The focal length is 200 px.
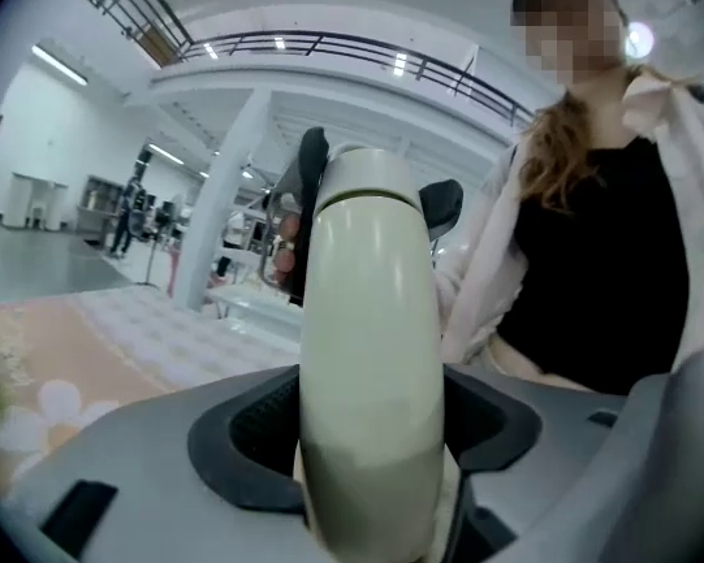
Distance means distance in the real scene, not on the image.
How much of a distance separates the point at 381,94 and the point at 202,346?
83.58 inches

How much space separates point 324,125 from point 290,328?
7.984 feet

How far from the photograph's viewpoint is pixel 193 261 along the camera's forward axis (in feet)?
4.922

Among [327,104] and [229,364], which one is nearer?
[229,364]

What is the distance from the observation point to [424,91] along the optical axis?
1203mm

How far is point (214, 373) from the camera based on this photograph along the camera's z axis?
295mm

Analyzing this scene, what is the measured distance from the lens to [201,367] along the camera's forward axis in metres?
0.293

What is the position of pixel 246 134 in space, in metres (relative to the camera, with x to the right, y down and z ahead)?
(-0.993, -1.320, 1.422)

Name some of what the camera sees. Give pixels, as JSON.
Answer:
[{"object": "bottle", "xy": [368, 368]}]

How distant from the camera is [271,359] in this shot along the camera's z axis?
41.0cm

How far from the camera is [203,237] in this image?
58.96 inches

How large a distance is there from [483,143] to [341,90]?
1398 millimetres

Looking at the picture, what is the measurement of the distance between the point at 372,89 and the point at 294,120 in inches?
52.43

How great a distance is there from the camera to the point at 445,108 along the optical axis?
1248 millimetres

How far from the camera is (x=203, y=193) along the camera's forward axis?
1.448 metres

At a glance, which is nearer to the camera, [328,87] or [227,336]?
[227,336]

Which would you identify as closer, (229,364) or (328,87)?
(229,364)

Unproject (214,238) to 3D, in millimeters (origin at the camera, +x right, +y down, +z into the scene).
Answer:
(-1286, -380, 1618)
